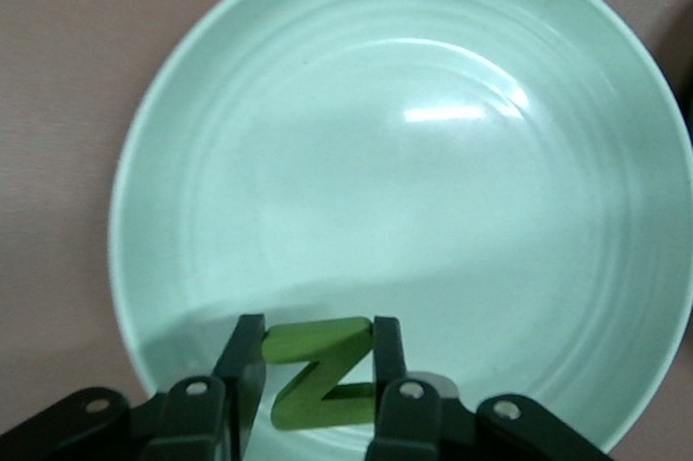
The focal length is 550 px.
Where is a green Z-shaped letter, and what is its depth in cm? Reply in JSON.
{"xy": [316, 374], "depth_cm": 15.3}
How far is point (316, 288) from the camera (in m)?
0.193
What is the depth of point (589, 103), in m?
0.199
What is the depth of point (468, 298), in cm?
20.3
